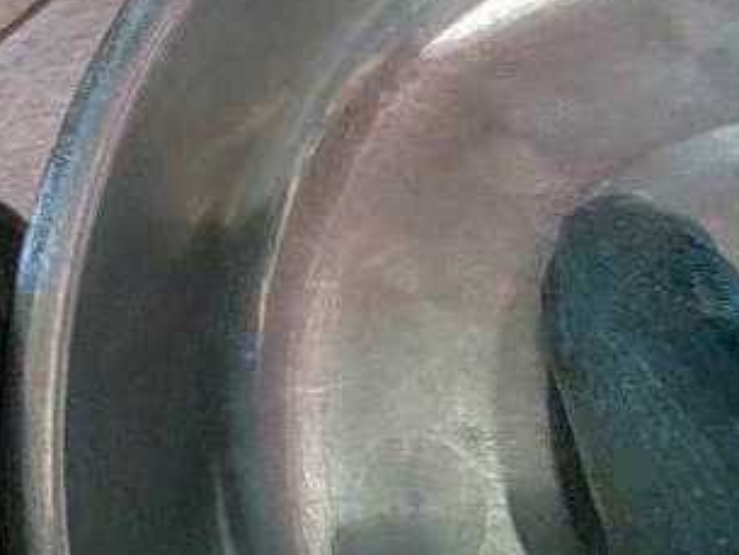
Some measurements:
| the spot at pixel (59, 182) depth (from camera) | 0.088 m |
| distant one of the spot at pixel (560, 8), the spot at pixel (432, 512) | the spot at pixel (560, 8) |
| distance the spot at pixel (560, 8) to the spot at pixel (296, 190) | 0.045 m |
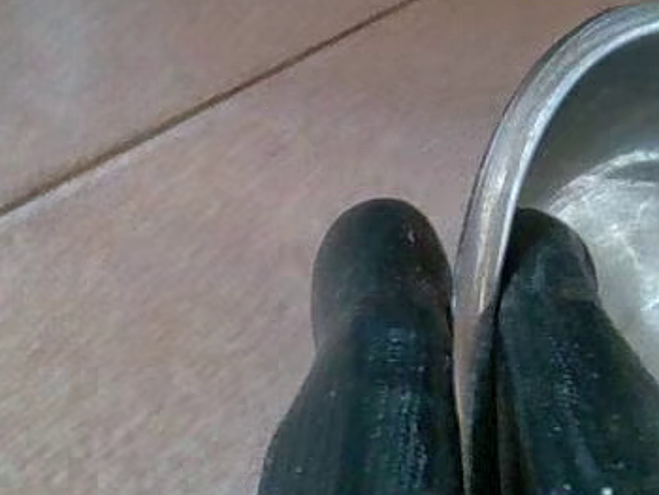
| the spot at pixel (563, 415) depth (from camera) | 0.060 m |
| distant one of the spot at pixel (379, 123), the spot at pixel (164, 366) | the spot at pixel (379, 123) |
| distance the spot at pixel (8, 283) to the spot at pixel (447, 160) | 0.092 m |
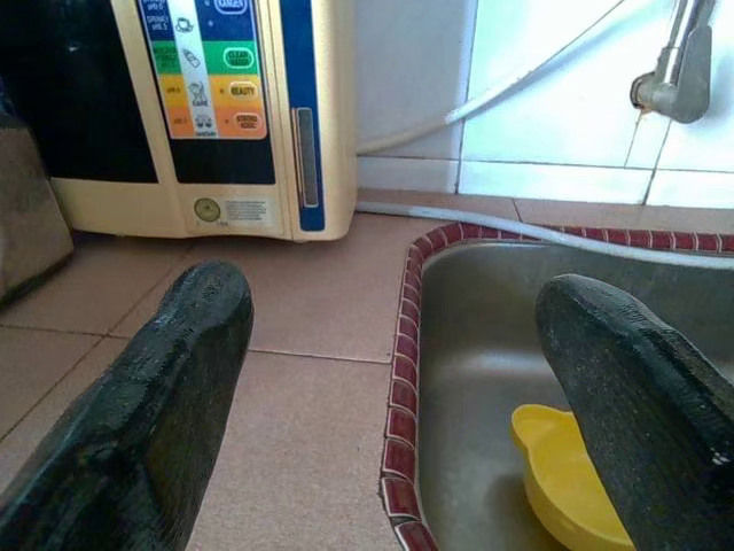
| the spot at pixel (509, 99) depth (from camera) | 0.438 m |
| distant one of the spot at pixel (221, 164), the spot at pixel (486, 395) | the spot at pixel (486, 395) |
| distance the spot at pixel (254, 54) to the spot at pixel (221, 164) | 0.076 m |
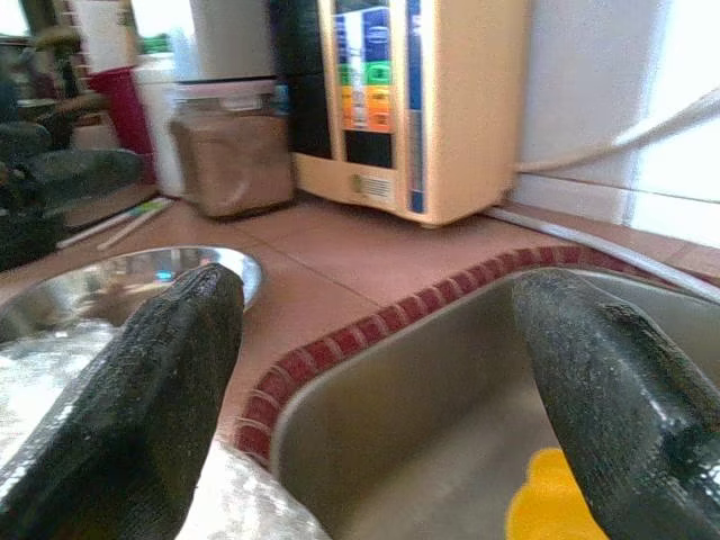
| the spot at pixel (246, 483) depth (from camera) | 0.155 m |
| distant one of the spot at pixel (380, 143), the spot at pixel (169, 514) | the spot at pixel (380, 143) |
| distance the spot at pixel (260, 487) to the spot at pixel (246, 483) | 0.005 m |
